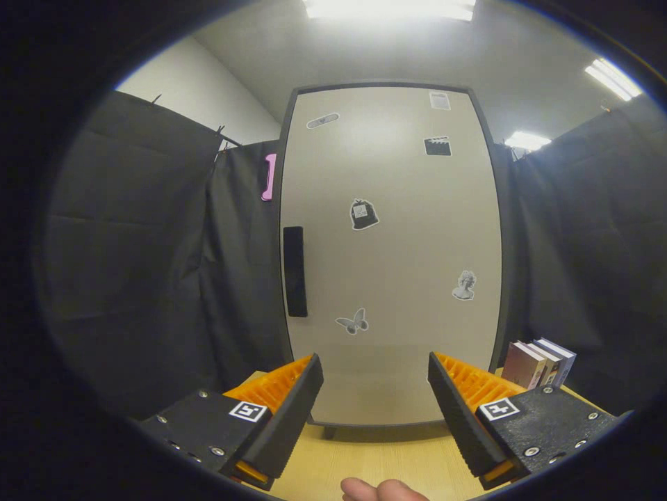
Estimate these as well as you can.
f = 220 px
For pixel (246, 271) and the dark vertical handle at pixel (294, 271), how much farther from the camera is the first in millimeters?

662 mm.

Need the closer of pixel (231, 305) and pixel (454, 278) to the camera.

Pixel (454, 278).

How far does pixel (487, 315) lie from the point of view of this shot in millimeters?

263 mm.

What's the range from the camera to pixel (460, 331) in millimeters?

273 mm.

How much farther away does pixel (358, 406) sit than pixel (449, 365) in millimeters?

203 mm.

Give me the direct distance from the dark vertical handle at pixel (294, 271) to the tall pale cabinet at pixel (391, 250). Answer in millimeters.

145 mm.

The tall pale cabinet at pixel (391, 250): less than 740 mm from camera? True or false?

True.

